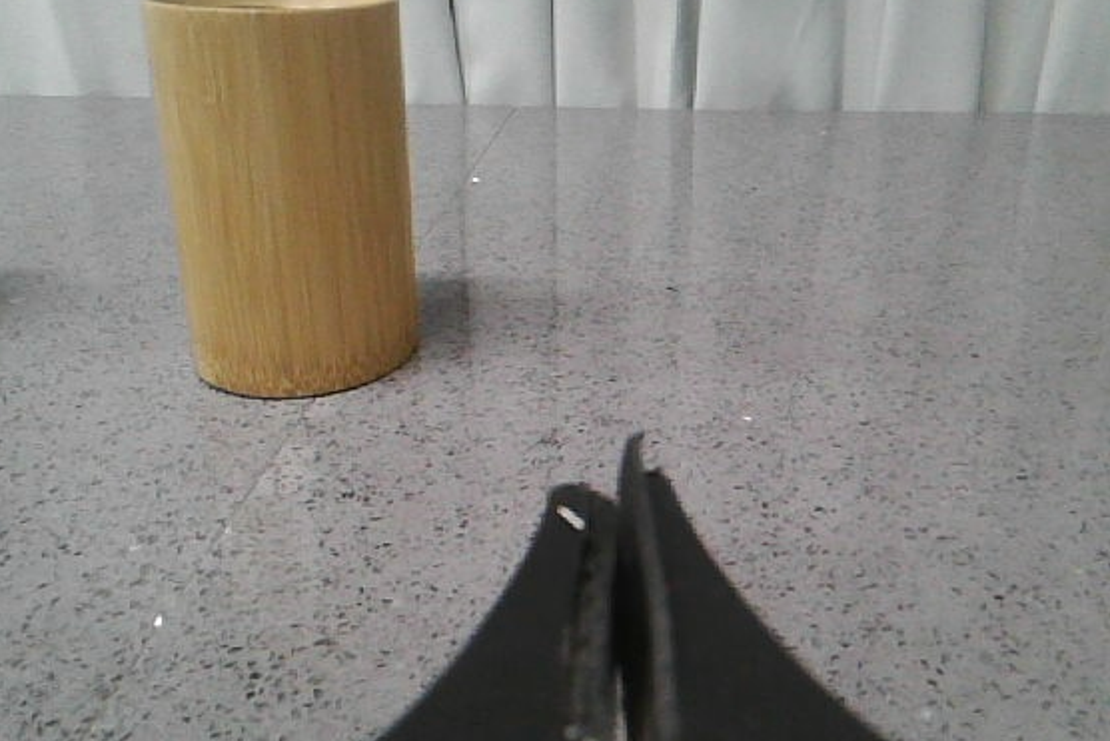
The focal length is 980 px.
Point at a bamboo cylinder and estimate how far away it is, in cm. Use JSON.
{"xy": [280, 186], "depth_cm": 31.1}
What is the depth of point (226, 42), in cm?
29.4
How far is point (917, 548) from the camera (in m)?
0.265
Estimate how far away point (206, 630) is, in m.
0.237
